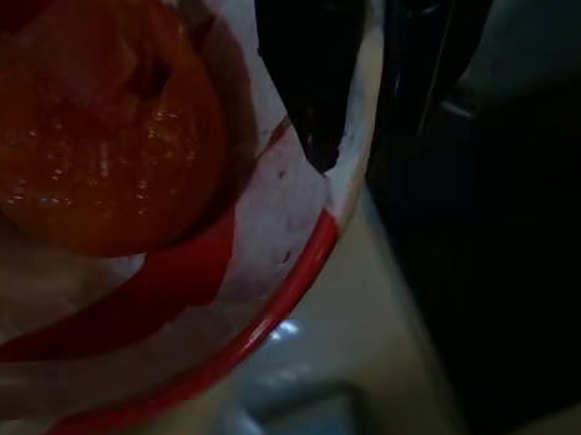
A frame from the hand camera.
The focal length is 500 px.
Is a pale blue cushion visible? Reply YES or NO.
NO

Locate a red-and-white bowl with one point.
(97, 293)

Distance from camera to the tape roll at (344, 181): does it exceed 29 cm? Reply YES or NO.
I'd need a view that shows the tape roll, and this one doesn't.

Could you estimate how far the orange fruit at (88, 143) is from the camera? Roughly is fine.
13 cm

